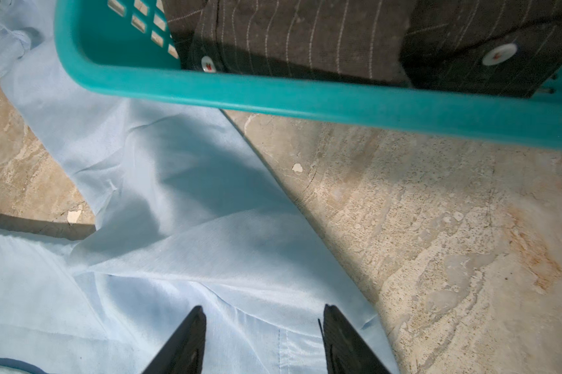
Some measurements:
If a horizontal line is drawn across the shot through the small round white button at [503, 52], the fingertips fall below it.
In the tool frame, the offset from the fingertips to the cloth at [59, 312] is 0.214 m to the left, 0.124 m down and 0.095 m forward.
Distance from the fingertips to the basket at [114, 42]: 0.159 m.
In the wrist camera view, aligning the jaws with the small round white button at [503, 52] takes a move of 0.112 m to the right and 0.096 m up.
